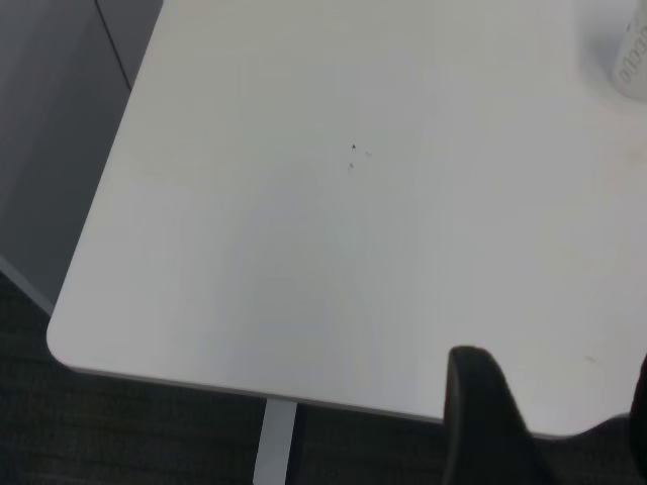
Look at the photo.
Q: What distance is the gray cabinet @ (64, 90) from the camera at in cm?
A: 94.7cm
